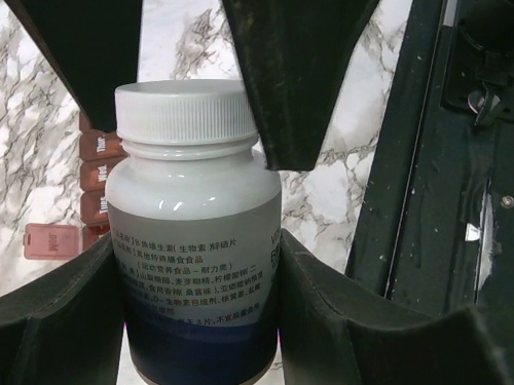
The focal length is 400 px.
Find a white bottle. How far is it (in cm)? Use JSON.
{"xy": [193, 200], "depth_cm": 9.4}
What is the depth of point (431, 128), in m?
0.372
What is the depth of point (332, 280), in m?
0.094
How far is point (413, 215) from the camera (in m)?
0.338
